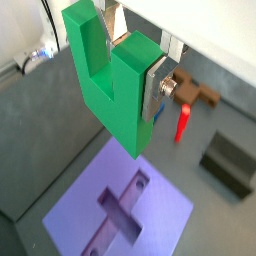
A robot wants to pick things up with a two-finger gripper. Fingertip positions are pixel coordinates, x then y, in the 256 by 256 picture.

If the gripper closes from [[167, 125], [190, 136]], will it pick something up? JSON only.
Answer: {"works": false, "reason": "misses"}

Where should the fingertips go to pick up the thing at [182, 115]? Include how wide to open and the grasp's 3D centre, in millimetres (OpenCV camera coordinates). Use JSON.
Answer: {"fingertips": [[175, 116], [190, 124]], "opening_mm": 42, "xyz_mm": [156, -18, 424]}

